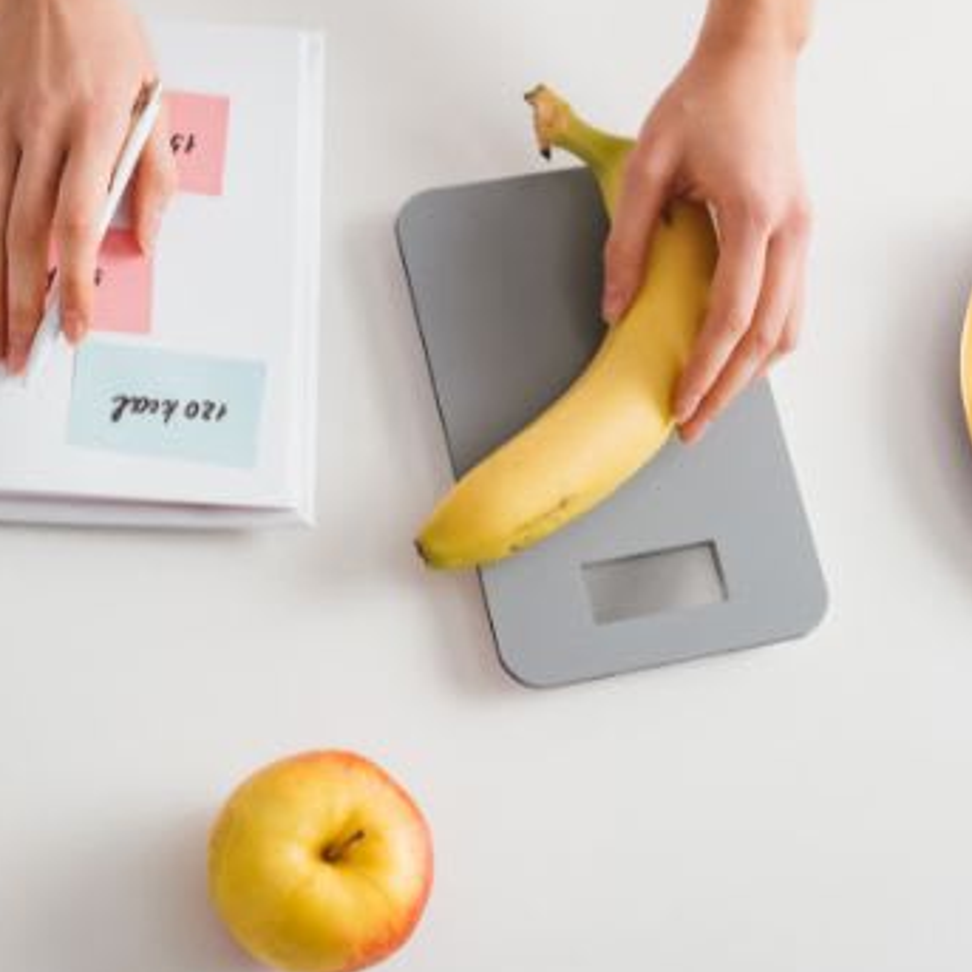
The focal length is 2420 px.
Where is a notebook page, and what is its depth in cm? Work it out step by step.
Position in the image: (168, 313)
Edges: (72, 494), (310, 35)
Size in the image = √((310 - 72)² + (494 - 35)²) = 517 px
True size ≈ 20.1 cm
Depth = focal length · true size / size in the image = 2420 · 20.1 / 517 = 94.1 cm
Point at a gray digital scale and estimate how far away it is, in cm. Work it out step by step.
Position in the image: (658, 522)
Edges: (443, 194), (715, 653)
Size in the image = √((715 - 443)² + (653 - 194)²) = 534 px
True size ≈ 21.4 cm
Depth = focal length · true size / size in the image = 2420 · 21.4 / 534 = 97.0 cm
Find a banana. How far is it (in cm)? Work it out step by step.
Position in the image: (605, 386)
Edges: (503, 556), (633, 143)
Size in the image = √((633 - 503)² + (556 - 143)²) = 433 px
True size ≈ 16.6 cm
Depth = focal length · true size / size in the image = 2420 · 16.6 / 433 = 92.8 cm
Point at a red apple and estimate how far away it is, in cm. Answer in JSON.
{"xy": [321, 862], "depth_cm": 86.0}
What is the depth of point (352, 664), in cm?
94.3
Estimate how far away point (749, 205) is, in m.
0.95
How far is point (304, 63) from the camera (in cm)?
98.6
